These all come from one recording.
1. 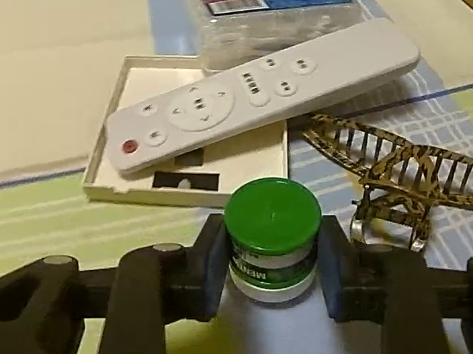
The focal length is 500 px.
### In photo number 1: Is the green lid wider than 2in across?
no

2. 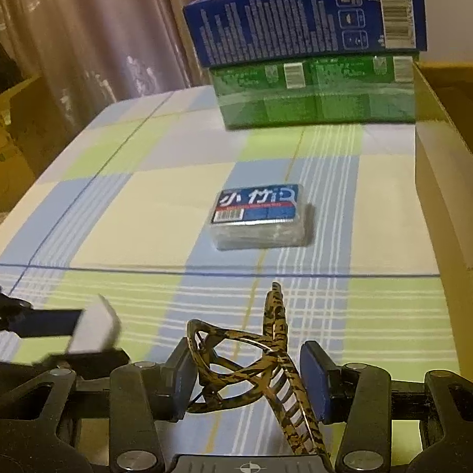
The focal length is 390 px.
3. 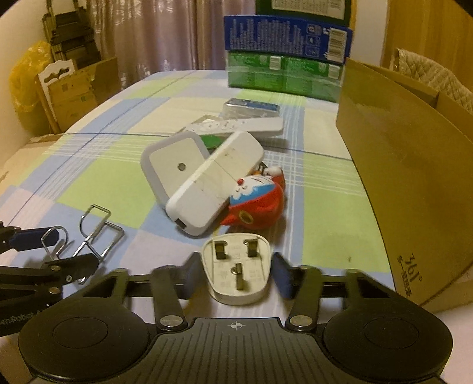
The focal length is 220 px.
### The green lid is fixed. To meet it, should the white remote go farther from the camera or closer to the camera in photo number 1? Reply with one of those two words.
closer

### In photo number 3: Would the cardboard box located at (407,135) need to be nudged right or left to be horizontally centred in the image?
left

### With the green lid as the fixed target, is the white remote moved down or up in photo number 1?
down

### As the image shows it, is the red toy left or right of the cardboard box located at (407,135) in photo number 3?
left

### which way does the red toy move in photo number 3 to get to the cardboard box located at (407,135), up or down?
up

